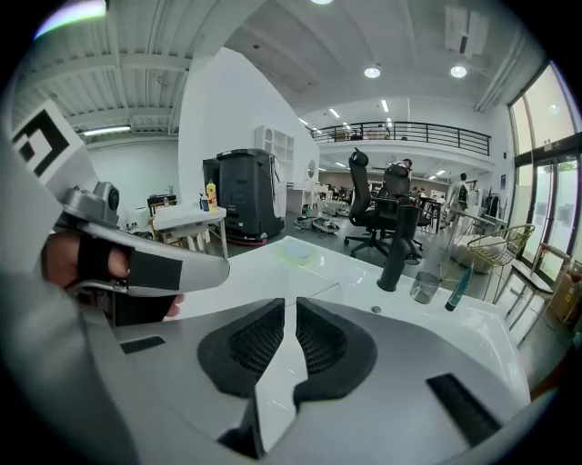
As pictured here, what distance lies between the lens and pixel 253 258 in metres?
0.37

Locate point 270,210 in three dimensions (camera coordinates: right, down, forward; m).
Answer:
(-0.223, -0.229, 1.595)

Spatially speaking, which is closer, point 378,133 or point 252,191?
point 252,191

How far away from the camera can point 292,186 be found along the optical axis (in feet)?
8.86

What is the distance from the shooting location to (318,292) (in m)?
0.29

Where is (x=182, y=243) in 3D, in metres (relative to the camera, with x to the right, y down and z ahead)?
(-1.401, 0.187, 1.524)

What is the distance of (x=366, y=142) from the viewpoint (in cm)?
450.6

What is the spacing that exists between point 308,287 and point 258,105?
11.295 feet

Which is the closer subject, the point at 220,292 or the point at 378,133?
the point at 220,292

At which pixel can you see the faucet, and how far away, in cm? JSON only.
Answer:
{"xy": [395, 247], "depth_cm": 23.5}

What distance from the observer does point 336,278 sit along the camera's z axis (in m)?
0.31

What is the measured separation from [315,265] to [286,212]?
2941 mm

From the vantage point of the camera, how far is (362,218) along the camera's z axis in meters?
1.33

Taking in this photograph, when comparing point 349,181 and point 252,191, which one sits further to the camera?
point 349,181

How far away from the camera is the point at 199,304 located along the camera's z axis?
202mm

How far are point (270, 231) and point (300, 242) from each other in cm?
122.0

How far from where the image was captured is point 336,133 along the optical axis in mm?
5430

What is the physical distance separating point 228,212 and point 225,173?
43.6 centimetres
